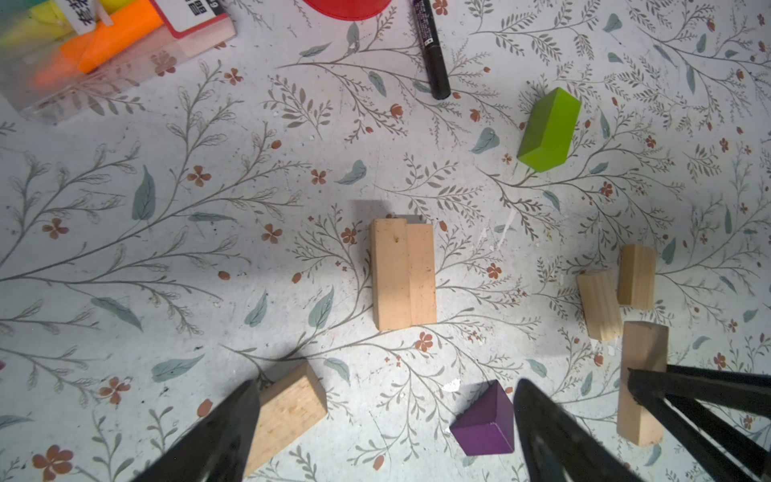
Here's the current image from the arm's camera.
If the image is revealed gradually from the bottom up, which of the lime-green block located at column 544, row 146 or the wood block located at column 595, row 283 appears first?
the wood block
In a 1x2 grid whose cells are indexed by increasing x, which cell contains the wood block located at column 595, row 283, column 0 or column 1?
column 1
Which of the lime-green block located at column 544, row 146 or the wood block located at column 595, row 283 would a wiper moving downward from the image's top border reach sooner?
the lime-green block
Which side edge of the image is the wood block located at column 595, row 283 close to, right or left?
right
